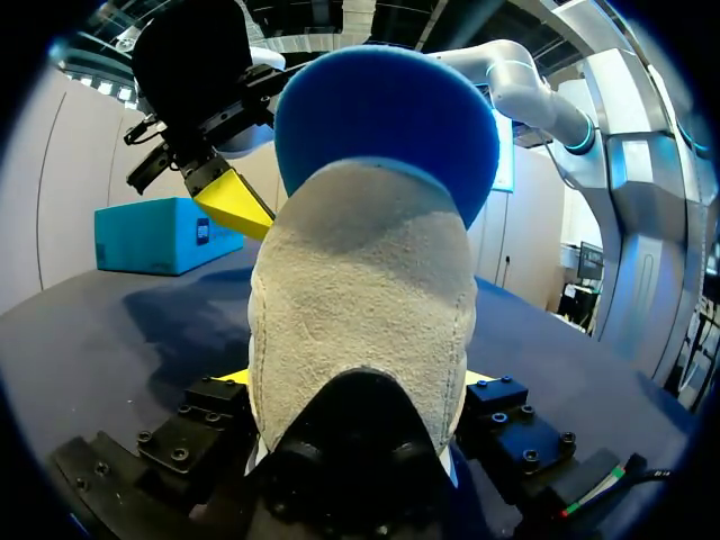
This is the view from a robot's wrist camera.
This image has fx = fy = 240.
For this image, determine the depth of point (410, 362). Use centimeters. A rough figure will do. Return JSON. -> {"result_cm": 6}
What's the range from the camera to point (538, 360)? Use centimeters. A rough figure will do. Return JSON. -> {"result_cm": 18}
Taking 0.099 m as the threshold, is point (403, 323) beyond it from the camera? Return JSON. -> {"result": false}
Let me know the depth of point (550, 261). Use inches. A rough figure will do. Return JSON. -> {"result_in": 84}
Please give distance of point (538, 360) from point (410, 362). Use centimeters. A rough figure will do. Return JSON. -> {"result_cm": 21}
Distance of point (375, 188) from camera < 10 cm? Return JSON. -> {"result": true}
